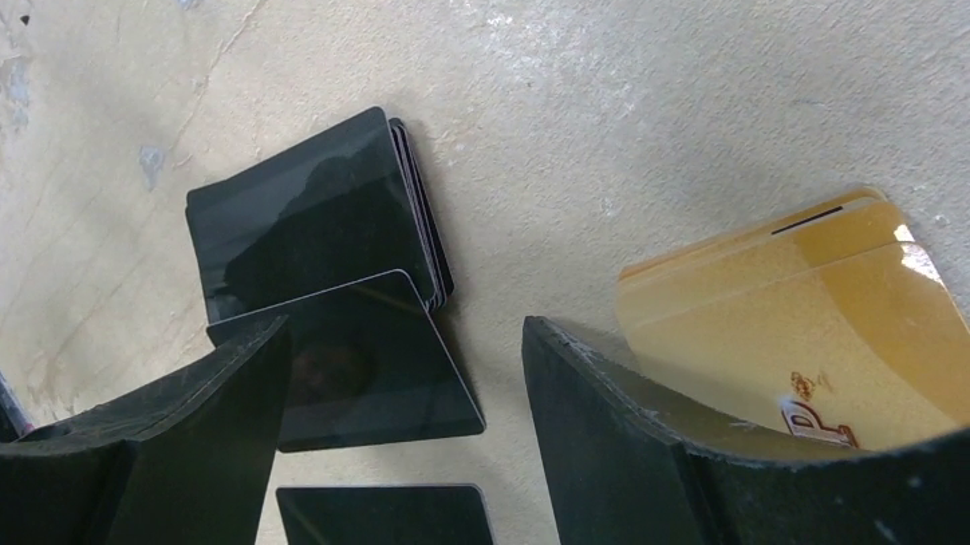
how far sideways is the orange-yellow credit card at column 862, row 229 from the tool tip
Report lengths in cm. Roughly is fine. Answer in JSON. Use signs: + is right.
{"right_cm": 8}

